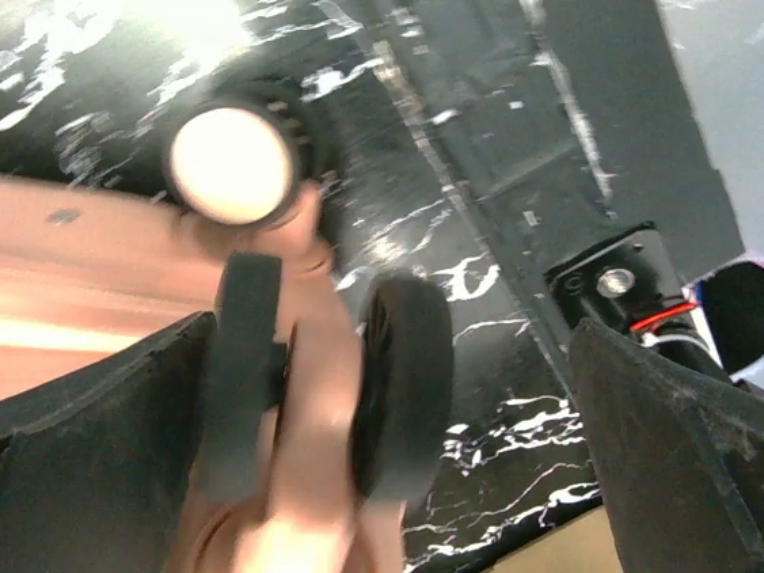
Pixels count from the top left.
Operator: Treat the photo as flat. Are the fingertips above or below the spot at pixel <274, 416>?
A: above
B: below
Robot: A
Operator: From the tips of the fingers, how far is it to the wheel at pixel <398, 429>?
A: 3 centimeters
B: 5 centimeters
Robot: A
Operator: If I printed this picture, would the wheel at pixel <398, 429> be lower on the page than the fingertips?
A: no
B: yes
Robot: B
